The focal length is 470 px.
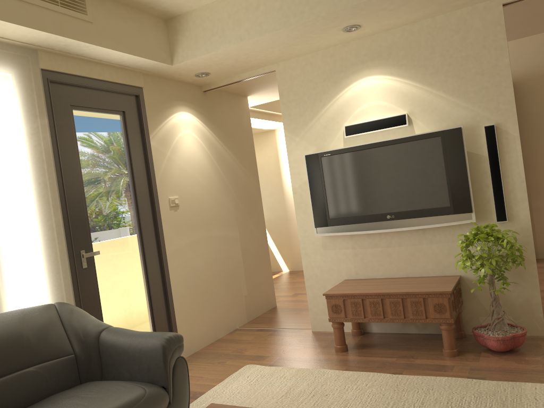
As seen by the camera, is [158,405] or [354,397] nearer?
[158,405]

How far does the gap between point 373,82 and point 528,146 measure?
11.5 ft

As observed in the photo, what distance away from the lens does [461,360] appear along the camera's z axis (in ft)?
11.0

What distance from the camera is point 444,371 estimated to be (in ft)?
10.6

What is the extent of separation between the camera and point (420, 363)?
341cm

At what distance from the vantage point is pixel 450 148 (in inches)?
146

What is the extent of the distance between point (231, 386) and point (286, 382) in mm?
414

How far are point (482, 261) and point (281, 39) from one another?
2.30 metres

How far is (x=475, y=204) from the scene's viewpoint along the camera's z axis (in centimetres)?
377

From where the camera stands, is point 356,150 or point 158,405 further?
point 356,150

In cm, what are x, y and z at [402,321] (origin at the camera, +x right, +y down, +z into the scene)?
(100, 90, 359)

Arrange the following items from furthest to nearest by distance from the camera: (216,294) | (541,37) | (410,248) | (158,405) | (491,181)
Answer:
(541,37) > (216,294) > (410,248) > (491,181) > (158,405)

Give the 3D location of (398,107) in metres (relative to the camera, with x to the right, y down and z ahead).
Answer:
(1.07, -0.82, 3.99)

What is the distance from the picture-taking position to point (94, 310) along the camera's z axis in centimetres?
352

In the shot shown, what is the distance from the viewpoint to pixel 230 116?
5395 mm

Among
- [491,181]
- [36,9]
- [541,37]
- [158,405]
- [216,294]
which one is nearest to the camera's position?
[158,405]

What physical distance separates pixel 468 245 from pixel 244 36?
2355 millimetres

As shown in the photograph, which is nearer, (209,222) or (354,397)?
(354,397)

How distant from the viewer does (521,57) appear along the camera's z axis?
634 centimetres

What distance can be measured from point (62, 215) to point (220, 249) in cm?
190

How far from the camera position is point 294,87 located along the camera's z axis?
175 inches

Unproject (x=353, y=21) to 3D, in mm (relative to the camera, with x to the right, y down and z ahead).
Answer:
(627, -1411, 3643)

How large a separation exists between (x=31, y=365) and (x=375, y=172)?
2.87 meters
